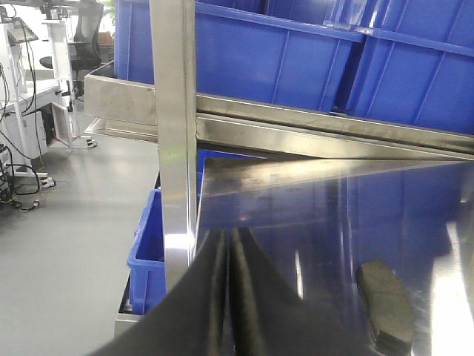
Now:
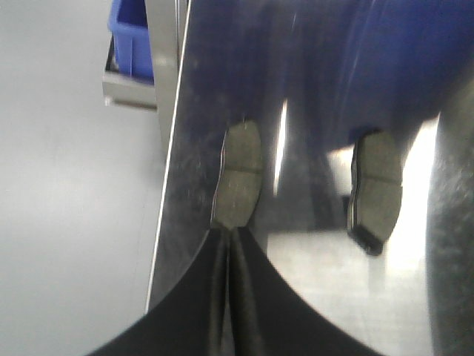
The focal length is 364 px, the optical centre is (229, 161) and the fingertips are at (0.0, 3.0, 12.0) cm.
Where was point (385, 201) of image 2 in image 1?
[396, 308]
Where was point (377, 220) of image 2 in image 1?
[394, 324]
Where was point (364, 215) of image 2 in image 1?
[380, 321]
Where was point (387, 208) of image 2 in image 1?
[400, 314]
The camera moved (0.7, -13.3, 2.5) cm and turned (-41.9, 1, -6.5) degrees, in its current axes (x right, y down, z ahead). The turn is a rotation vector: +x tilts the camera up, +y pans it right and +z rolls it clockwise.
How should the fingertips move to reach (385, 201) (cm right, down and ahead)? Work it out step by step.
Match in image 1: (396, 308)
Lens distortion: small
Corrected for the turn = (396, 308) rotated by (41.9, -1, 6.5) degrees = (382, 47)
Parallax in y = 47 − 201 = -154 px
Pixels from centre = 47 − 161 = -114 px
Depth = (focal length × move down − pixels from centre × move ahead) ÷ parallax = (364 × (-13.3) − (-114) × 2.5) ÷ (-154) = (-4841.2 − (-285)) ÷ (-154) = -4556.2 ÷ (-154) = 29.6 cm
Right of the camera = (x − centre x) × depth ÷ focal length = (385 − 229) × 29.6 ÷ 364 = 12.7 cm
Down from the camera = (y − centre y) × depth ÷ focal length = (201 − 161) × 29.6 ÷ 364 = 3.3 cm
Offset = (right, down, depth) − fingertips = (12.7, 3.3, 29.6) − (0.0, 3.0, 12.0) = (12.7, 0.3, 17.6) cm
If I closed now, would that point be between the fingertips? no
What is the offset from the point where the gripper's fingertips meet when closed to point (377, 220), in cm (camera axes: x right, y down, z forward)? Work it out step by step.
Match in image 1: (394, 324)
Lens distortion: small
Corrected for the turn = (394, 324) rotated by (41.9, -1, 6.5) degrees = (374, 61)
Parallax in y = 61 − 220 = -159 px
Pixels from centre = 61 − 161 = -100 px
Depth = (focal length × move down − pixels from centre × move ahead) ÷ parallax = (364 × (-13.3) − (-100) × 2.5) ÷ (-159) = (-4841.2 − (-250)) ÷ (-159) = -4591.2 ÷ (-159) = 28.9 cm
Right of the camera ≈ 11.6 cm
Down from the camera ≈ 4.7 cm
Offset = (right, down, depth) − fingertips = (11.6, 4.7, 28.9) − (0.0, 3.0, 12.0) = (11.6, 1.7, 16.9) cm
If I closed now, would that point be between the fingertips? no
